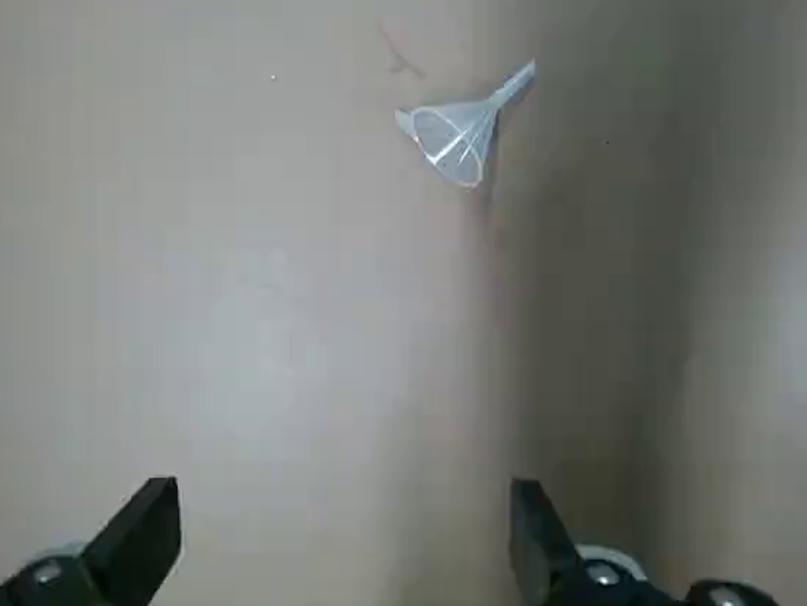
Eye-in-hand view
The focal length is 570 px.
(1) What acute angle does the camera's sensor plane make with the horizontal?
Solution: 11 deg
